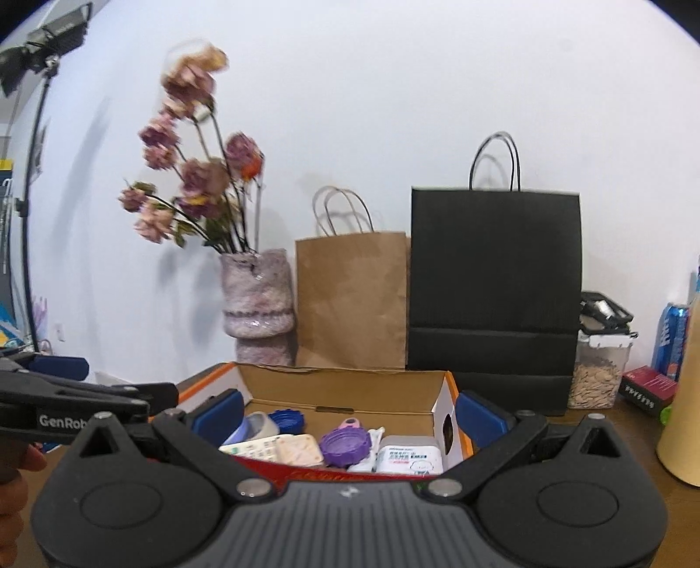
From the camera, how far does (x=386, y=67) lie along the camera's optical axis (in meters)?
0.493

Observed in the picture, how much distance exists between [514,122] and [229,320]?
0.625 metres

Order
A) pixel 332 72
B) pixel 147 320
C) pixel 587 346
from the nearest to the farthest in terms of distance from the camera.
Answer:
pixel 587 346, pixel 332 72, pixel 147 320

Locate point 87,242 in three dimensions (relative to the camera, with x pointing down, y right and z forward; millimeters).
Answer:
(-271, -971, 882)

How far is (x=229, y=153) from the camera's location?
0.409 meters

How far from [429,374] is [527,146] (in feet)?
1.406

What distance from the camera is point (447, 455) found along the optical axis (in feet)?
1.012

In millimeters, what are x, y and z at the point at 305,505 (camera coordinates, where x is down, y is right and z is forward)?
(34, -8, 51)

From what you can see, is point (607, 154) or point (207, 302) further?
point (207, 302)

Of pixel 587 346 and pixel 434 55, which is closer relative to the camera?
pixel 587 346

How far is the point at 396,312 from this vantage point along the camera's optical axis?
515mm

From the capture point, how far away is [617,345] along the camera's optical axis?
1.197ft

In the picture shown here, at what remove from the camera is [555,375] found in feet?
1.324

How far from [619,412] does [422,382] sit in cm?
34.7

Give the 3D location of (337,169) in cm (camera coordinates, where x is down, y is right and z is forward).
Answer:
(-27.6, -2.6, 56.9)

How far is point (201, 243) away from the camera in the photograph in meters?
0.703

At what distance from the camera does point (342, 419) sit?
45.6 centimetres

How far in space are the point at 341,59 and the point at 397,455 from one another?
70.1 centimetres

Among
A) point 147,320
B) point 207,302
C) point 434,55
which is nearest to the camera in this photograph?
point 434,55

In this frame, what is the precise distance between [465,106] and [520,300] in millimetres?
361

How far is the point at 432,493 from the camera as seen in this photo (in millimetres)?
55

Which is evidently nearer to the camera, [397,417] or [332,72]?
[397,417]

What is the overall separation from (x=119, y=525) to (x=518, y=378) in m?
0.483
